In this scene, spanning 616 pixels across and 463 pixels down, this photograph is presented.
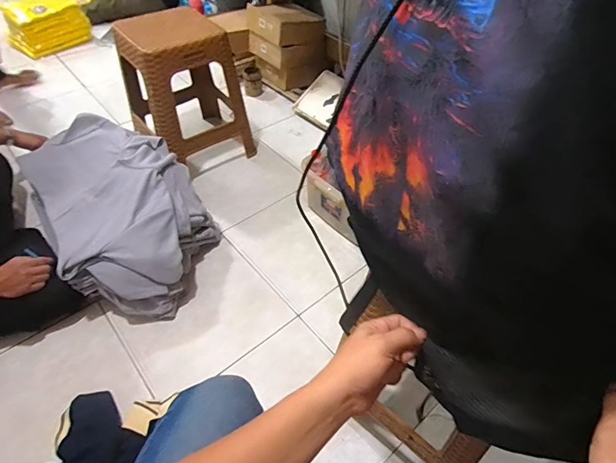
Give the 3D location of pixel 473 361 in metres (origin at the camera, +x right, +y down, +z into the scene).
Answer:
(0.169, 0.133, 0.401)

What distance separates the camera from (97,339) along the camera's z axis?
104.7 cm

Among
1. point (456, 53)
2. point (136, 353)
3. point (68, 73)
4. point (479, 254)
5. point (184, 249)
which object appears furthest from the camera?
point (68, 73)

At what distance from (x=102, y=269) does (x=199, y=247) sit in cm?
28.3

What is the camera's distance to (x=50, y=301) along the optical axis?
106.3 centimetres

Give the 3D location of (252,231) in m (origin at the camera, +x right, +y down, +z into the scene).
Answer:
(-0.183, 0.000, 1.302)

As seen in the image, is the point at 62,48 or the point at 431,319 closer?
the point at 431,319

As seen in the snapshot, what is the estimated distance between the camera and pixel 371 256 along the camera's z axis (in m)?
0.50

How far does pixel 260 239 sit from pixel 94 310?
505 mm

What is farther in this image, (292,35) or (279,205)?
(292,35)

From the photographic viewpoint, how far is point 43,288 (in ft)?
3.39

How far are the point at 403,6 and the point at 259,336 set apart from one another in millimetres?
900

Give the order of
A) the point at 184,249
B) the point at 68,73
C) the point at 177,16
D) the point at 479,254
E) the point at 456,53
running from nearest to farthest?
the point at 456,53, the point at 479,254, the point at 184,249, the point at 177,16, the point at 68,73

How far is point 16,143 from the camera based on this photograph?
1.38m

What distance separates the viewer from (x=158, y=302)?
1050 mm

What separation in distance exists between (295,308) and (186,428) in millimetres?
519

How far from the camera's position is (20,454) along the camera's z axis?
2.891 ft

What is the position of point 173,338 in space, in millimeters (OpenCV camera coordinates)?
(-353, 281, 1051)

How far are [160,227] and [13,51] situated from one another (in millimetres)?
1977

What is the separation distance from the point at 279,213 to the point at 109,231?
525 mm

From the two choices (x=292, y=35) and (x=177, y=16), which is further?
(x=292, y=35)

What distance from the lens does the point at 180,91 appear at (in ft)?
5.14

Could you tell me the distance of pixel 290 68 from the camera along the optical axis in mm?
1805
